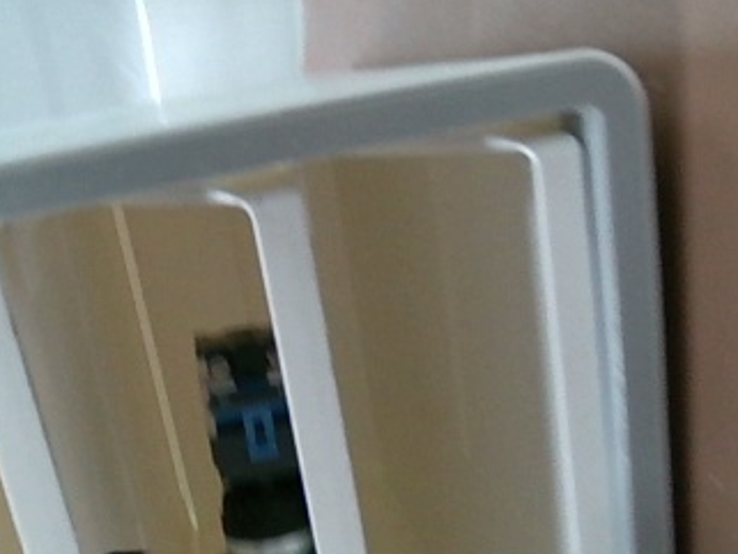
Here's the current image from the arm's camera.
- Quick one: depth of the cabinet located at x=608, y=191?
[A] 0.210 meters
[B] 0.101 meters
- A
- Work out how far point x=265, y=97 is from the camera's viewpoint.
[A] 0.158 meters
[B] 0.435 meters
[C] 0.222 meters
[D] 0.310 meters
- C
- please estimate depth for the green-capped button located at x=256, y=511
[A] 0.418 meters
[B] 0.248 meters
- B
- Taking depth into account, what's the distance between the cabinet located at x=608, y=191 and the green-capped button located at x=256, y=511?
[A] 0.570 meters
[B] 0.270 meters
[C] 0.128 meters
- C
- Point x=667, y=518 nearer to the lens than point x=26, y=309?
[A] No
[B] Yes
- A
